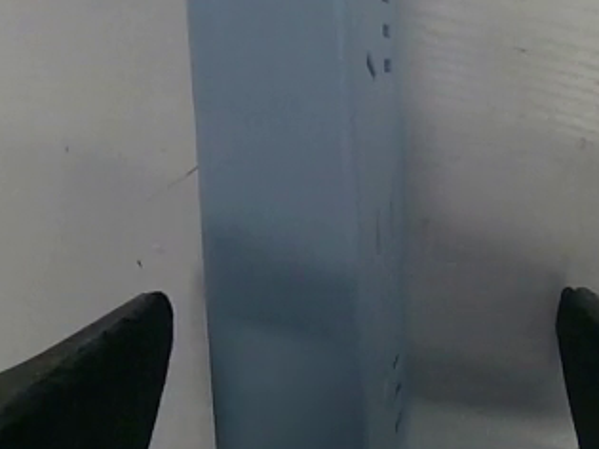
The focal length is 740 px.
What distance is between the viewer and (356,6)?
0.382 ft

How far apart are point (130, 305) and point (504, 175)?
0.08m

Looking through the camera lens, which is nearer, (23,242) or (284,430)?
(284,430)

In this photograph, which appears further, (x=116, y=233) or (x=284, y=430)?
(x=116, y=233)

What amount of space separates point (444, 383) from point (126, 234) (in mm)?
77

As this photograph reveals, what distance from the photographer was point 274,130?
11.5 centimetres

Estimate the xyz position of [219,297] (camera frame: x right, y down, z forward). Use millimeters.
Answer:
(-12, 11, 122)

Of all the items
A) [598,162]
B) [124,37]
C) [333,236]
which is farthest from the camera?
[124,37]

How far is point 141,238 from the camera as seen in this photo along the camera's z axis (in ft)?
0.56

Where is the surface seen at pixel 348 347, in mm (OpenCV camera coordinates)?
(8, 19, 118)

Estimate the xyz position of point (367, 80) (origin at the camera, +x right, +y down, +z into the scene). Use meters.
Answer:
(0.012, -0.024, 0.124)

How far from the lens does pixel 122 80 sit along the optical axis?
0.16m

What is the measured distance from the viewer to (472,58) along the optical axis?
14.4cm

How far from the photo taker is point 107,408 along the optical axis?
0.12m

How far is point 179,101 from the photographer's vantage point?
0.16 metres

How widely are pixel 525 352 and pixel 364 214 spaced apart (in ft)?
0.19

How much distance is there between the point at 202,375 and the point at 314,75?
8.5cm

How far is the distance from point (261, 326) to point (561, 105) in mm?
73

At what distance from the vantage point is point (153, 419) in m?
0.14

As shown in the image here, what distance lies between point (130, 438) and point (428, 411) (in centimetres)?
6.3

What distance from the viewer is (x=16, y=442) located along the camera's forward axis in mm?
94

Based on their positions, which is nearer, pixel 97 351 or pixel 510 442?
pixel 97 351

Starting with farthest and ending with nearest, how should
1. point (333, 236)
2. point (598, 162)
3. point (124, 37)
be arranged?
point (124, 37) > point (598, 162) > point (333, 236)
